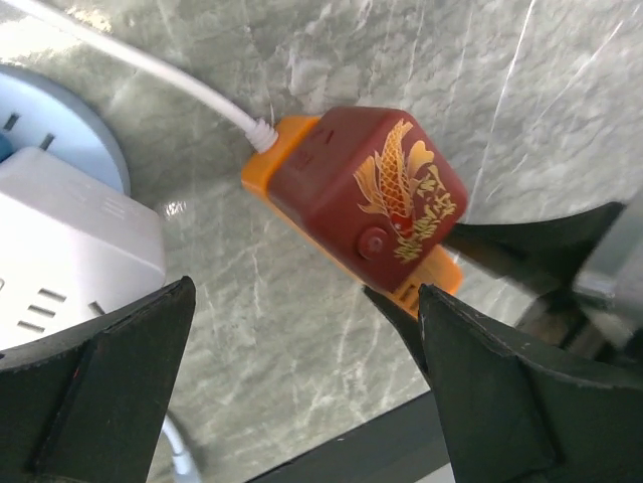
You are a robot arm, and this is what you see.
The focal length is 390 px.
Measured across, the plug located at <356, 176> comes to 58 mm.
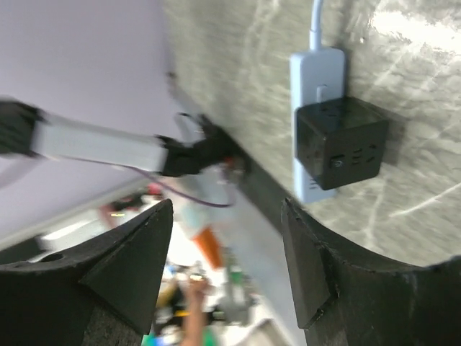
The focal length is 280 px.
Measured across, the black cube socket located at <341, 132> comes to 81 mm.
